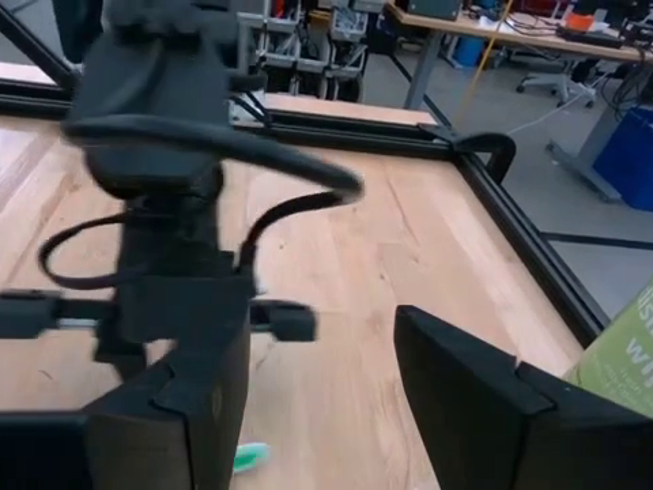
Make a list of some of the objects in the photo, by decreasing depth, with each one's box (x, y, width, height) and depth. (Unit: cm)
- blue plastic bin: [453, 37, 31, 30], 399.4 cm
- office chair: [516, 1, 80, 107], 380.7 cm
- orange container: [566, 12, 27, 19], 222.6 cm

